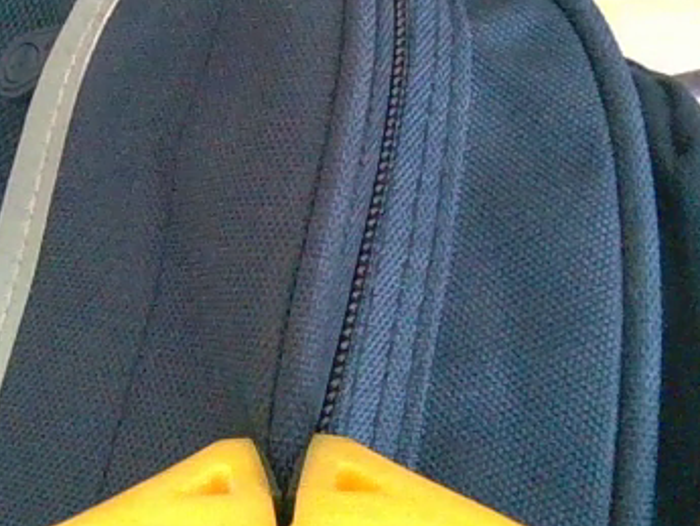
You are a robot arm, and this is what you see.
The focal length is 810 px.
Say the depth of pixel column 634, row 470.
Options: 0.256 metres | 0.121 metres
0.121 metres

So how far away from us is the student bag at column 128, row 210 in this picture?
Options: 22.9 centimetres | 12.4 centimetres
12.4 centimetres

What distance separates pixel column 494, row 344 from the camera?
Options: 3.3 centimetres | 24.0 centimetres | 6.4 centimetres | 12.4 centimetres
12.4 centimetres

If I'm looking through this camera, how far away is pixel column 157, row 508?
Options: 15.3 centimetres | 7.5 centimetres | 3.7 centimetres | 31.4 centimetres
7.5 centimetres

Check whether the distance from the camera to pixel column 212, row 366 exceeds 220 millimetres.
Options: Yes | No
No

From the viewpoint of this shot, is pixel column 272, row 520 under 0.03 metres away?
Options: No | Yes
No

